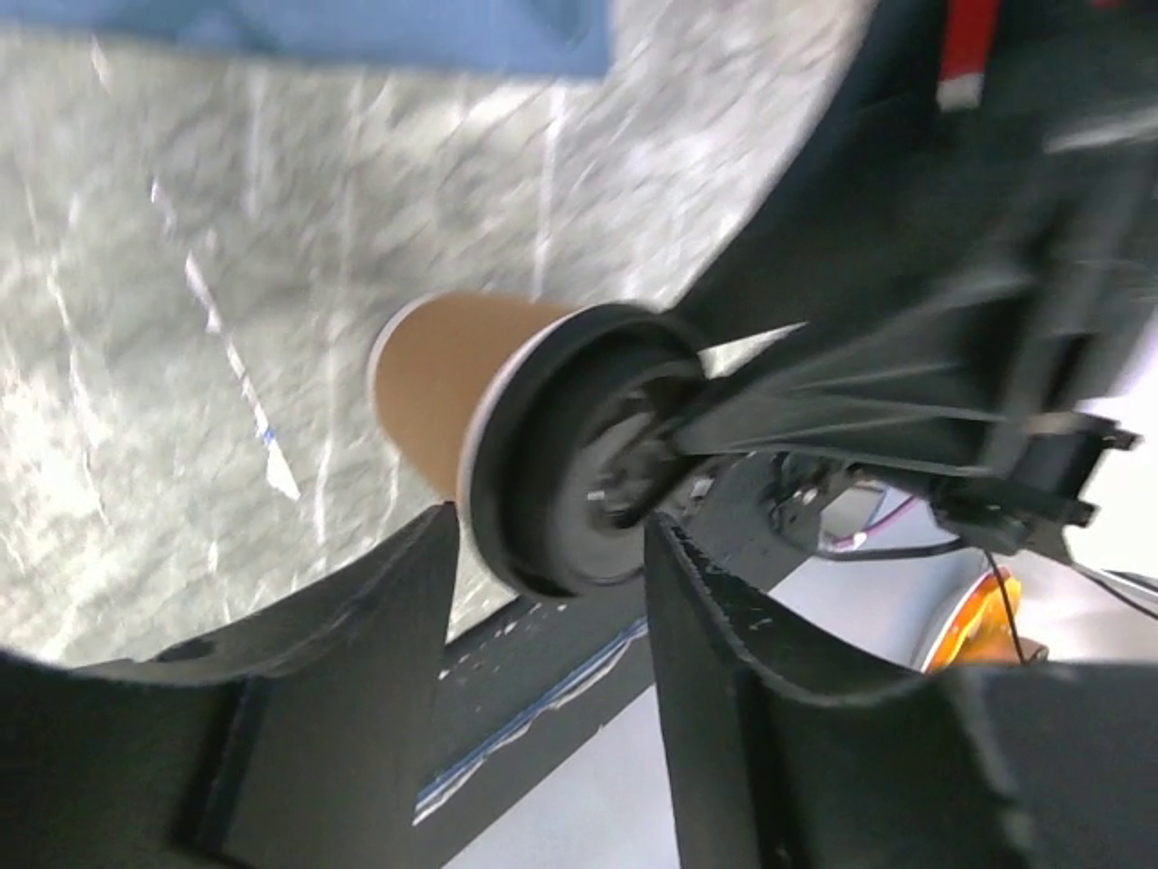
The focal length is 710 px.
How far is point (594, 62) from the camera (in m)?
0.26
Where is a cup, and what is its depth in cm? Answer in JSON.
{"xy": [455, 370], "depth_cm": 19.6}
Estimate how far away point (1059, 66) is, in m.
0.10
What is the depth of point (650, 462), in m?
0.20
